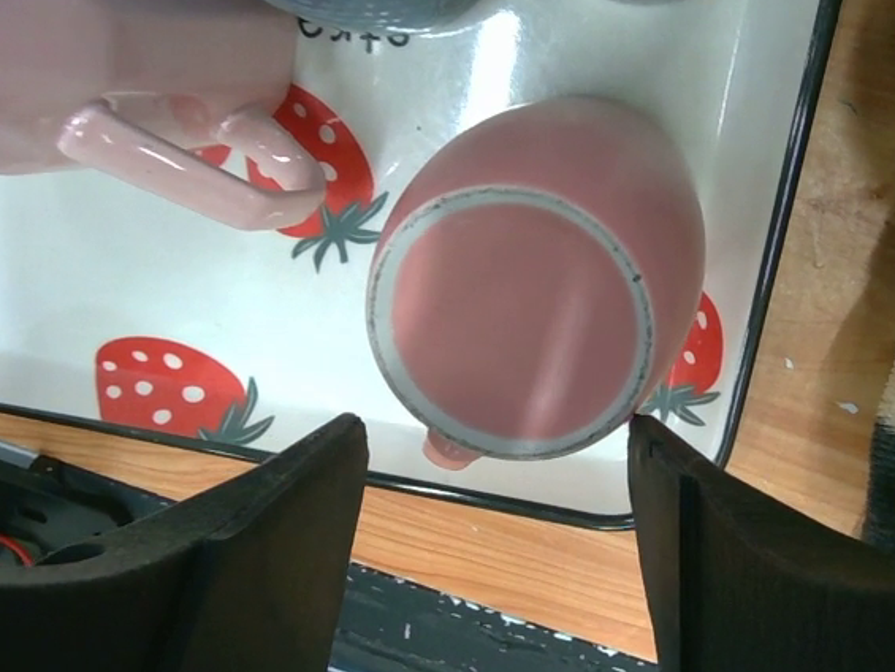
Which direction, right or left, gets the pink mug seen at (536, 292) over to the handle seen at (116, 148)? left
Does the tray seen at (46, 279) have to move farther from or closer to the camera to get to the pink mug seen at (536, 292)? closer
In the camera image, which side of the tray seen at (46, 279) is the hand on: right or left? right
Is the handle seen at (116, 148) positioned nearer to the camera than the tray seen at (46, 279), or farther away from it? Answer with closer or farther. closer
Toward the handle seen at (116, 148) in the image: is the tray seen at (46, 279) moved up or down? up
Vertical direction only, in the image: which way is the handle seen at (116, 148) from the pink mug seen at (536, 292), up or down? up
